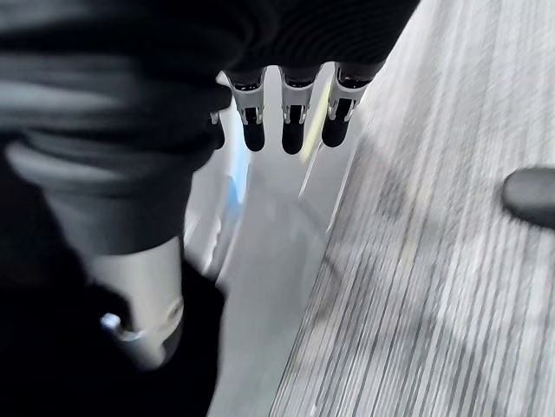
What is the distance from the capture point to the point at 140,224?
66 millimetres

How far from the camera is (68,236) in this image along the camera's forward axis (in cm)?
7.0

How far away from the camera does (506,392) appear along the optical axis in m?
0.200

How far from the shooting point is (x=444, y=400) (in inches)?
8.50

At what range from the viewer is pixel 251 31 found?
6.1cm

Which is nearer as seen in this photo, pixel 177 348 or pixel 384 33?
pixel 384 33

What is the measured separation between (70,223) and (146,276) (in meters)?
0.027

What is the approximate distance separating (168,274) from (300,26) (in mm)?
79

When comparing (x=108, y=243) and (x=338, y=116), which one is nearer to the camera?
(x=108, y=243)

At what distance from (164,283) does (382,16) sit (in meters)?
0.095

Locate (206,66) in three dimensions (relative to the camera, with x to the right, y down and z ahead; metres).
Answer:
(-0.011, -0.030, 0.054)

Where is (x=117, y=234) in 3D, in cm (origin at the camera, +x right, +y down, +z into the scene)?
(-3.5, 0.4, 6.6)

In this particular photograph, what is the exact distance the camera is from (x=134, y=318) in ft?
0.302

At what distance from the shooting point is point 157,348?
102 mm

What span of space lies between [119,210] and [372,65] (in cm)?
8.5

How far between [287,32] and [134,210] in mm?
56

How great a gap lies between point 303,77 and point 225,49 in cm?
7.6

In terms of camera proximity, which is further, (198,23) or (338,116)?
(338,116)

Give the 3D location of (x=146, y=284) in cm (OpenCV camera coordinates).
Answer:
(-3.6, 2.0, 8.4)

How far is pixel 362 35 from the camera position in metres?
0.070

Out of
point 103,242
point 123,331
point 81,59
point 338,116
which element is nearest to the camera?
point 81,59

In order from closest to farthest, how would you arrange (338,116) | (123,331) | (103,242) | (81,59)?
(81,59), (103,242), (123,331), (338,116)

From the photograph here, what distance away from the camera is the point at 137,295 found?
85mm
